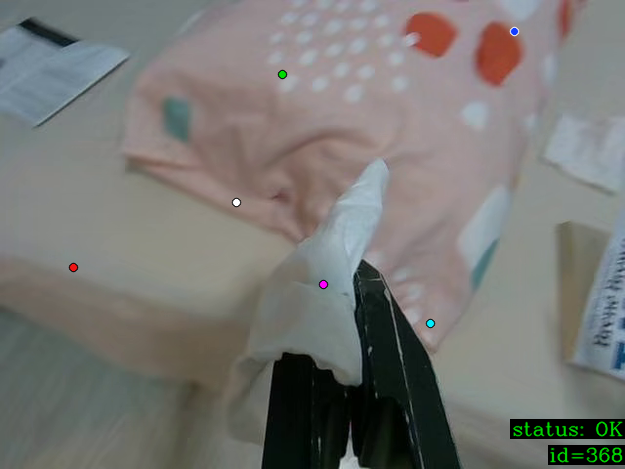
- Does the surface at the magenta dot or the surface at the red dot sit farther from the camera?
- the surface at the red dot
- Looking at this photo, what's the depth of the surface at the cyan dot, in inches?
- 13.2 in
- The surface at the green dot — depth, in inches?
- 13.1 in
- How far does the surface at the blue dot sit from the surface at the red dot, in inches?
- 19.2 in
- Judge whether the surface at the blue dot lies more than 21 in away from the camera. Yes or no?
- no
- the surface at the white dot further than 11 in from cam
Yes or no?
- yes
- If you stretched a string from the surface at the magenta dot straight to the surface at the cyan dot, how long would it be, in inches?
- 11.1 in
